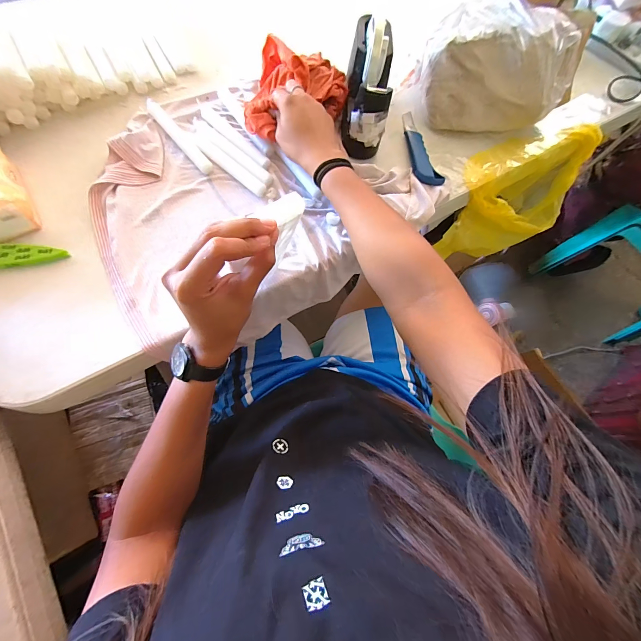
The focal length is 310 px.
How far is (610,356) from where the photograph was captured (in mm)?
1216

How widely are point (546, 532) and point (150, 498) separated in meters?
0.32

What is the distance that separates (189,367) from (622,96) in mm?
920

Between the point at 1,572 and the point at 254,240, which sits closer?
the point at 254,240

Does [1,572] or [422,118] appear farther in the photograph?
[422,118]

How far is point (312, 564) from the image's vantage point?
201 millimetres

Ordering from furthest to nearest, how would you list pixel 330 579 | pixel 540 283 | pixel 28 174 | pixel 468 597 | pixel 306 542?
1. pixel 540 283
2. pixel 28 174
3. pixel 306 542
4. pixel 330 579
5. pixel 468 597

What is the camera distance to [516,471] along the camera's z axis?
7.82 inches

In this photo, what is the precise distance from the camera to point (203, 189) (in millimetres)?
462

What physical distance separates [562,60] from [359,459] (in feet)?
2.23

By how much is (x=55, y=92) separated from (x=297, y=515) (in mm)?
668

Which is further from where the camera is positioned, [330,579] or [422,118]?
[422,118]

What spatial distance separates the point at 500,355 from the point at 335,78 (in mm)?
482

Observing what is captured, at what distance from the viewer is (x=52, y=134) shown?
48.7 centimetres

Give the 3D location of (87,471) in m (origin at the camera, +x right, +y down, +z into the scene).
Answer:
(-0.518, 0.336, 0.693)

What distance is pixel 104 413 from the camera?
741 mm

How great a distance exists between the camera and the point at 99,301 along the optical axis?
0.39 metres

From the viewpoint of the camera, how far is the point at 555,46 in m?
0.46

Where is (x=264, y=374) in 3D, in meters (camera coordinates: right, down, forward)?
(-0.091, 0.088, 0.503)

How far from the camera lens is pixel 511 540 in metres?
0.18

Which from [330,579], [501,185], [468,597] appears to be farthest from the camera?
[501,185]

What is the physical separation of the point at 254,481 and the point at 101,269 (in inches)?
13.07

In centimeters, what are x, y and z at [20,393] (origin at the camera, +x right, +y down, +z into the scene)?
(-33.3, 8.1, 34.6)
